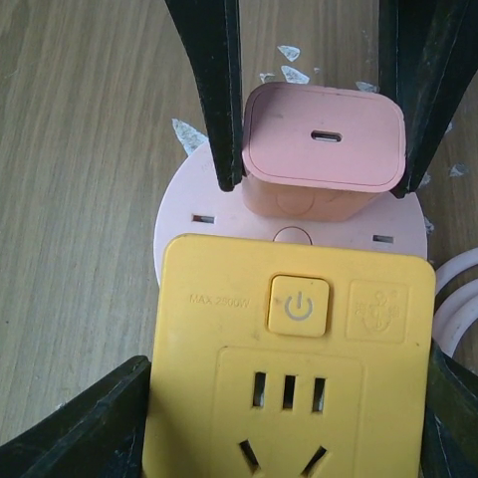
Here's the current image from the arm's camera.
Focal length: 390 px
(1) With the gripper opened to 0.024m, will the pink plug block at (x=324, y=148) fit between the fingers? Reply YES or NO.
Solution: NO
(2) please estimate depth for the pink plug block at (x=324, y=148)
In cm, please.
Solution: about 9.8cm
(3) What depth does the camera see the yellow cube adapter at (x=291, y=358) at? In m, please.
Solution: about 0.082m
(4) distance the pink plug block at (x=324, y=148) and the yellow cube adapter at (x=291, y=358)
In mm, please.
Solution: about 51mm
